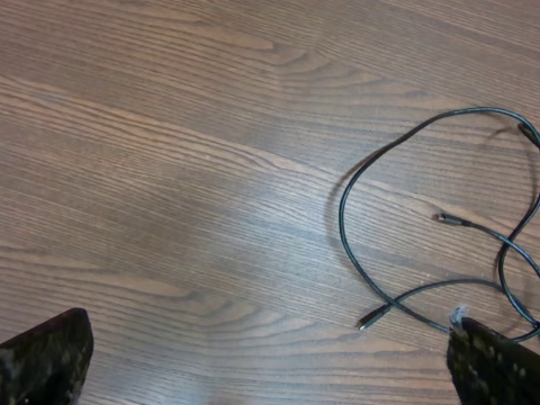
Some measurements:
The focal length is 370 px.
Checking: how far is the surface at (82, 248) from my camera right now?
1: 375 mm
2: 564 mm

1

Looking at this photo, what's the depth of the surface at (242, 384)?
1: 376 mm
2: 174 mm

1

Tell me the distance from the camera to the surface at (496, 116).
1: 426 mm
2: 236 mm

1

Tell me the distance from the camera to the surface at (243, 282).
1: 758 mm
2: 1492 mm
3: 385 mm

3

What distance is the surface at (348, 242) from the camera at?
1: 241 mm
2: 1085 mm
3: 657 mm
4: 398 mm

4

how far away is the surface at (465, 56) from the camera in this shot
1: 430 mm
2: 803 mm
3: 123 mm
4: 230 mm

1

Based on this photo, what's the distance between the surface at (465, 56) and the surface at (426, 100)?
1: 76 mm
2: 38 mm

1

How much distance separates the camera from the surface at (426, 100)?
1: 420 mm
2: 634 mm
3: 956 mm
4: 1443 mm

1

